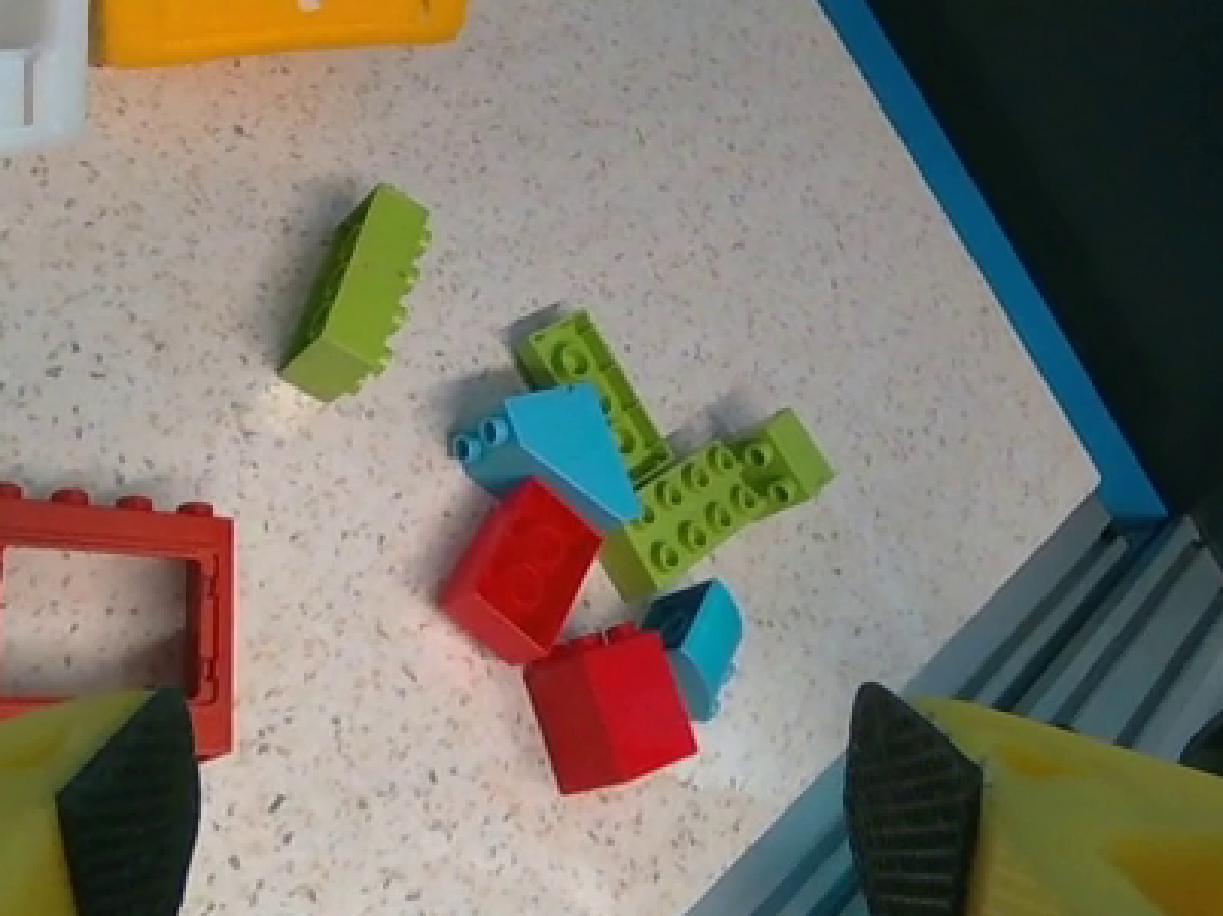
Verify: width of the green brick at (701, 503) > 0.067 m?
No
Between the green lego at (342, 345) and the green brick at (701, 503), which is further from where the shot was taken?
green brick
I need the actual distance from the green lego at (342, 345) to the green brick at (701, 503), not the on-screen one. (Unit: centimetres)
14.6
